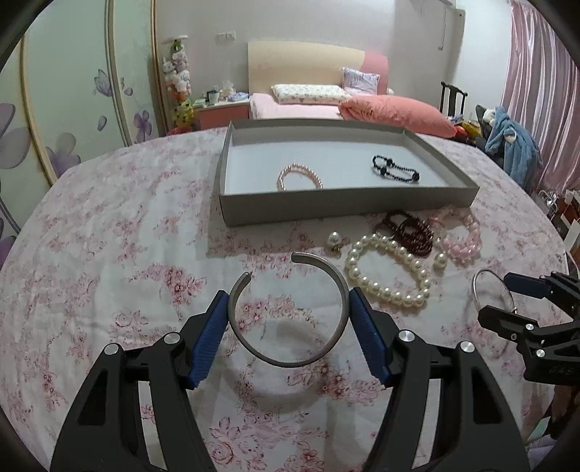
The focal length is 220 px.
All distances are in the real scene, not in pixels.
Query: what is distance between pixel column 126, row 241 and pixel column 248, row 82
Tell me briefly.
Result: Roughly 2.176 m.
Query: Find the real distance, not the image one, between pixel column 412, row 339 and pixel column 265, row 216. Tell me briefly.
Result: Roughly 0.152 m.
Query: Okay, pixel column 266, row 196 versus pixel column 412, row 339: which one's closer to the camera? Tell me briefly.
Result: Pretty sure it's pixel column 412, row 339.
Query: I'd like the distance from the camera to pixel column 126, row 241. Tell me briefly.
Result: Around 0.178 m.
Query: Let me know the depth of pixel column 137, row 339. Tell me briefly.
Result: That's 0.117 m.
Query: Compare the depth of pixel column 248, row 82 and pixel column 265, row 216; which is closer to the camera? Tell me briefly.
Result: Pixel column 265, row 216 is closer.
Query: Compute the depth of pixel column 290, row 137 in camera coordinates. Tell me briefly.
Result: Somewhere near 0.332 m.
